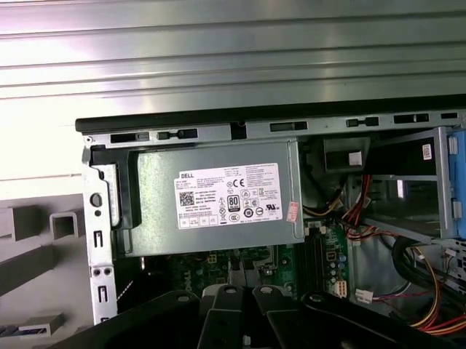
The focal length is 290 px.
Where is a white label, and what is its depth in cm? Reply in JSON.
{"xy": [237, 194], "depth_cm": 21.5}
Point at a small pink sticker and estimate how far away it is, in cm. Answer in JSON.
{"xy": [292, 216], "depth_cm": 21.7}
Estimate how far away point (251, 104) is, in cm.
37.0
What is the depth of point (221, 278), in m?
0.35
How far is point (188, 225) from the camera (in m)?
0.21
